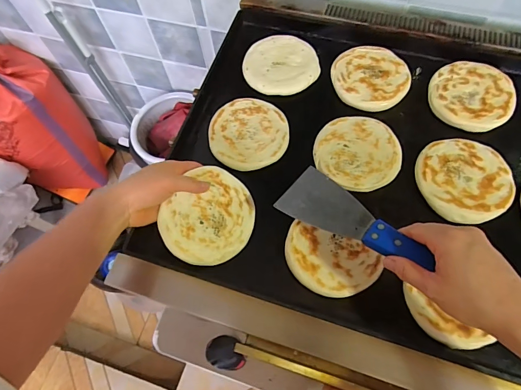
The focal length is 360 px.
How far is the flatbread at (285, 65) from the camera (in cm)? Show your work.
Endpoints: (241, 66), (320, 66)
Real span ≈ 13.7 cm
Span in the image = 320 − 241 = 79 px
Distance from the camera = focal length × real span / span in the image = 360 × 13.7 / 79 = 62.4 cm
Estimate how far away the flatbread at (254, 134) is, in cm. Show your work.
Endpoints: (208, 136), (290, 136)
Real span ≈ 13.0 cm
Span in the image = 290 − 208 = 82 px
Distance from the camera = focal length × real span / span in the image = 360 × 13.0 / 82 = 57.1 cm
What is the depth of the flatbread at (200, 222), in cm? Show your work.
Endpoints: (206, 165), (206, 266)
Real span ≈ 13.6 cm
Span in the image = 266 − 165 = 101 px
Distance from the camera = focal length × real span / span in the image = 360 × 13.6 / 101 = 48.5 cm
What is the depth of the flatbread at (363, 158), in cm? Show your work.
Endpoints: (312, 154), (402, 154)
Real span ≈ 13.5 cm
Span in the image = 402 − 312 = 90 px
Distance from the camera = focal length × real span / span in the image = 360 × 13.5 / 90 = 54.0 cm
